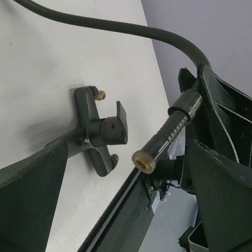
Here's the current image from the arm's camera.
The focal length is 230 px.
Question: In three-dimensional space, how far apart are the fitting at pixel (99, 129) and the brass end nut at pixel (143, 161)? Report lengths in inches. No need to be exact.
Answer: 9 in

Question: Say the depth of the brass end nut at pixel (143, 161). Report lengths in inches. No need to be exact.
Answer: 6 in

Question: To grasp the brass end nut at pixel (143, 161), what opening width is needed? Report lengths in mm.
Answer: 17 mm

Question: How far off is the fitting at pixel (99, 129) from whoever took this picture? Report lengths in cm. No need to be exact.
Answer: 38 cm

